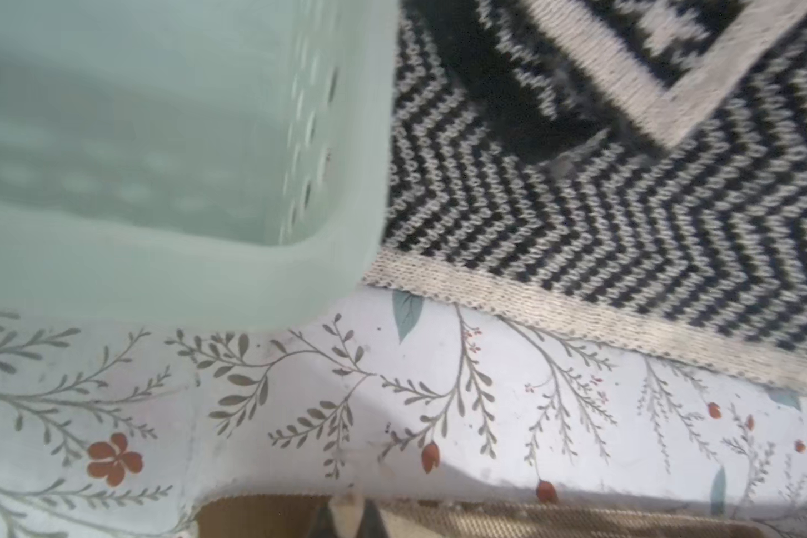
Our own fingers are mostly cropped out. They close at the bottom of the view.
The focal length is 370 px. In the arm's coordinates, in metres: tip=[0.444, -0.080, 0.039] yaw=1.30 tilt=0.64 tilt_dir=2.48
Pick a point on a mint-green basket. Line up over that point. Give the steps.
Mint-green basket: at (137, 278)
Where the gripper would land: (355, 519)
Gap right in the image ≈ -0.040 m
Gap up in the image ≈ 0.048 m
Image right, in the arm's axes = (cos(yaw), sin(yaw)) = (cos(1.30), sin(1.30)) = (0.267, 0.964)
Image up, in the arm's axes = (-sin(yaw), cos(yaw)) = (-0.964, 0.267)
Move = gap right · image right + gap up · image up = -0.040 · (0.267, 0.964) + 0.048 · (-0.964, 0.267) = (-0.057, -0.026) m
Goal = tip + move = (0.444, -0.080) + (-0.057, -0.026) = (0.387, -0.106) m
Distance to move = √((-0.057)² + (-0.026)²) = 0.063 m
Already lined up (within 0.02 m)? 0.063 ≥ 0.02, so no
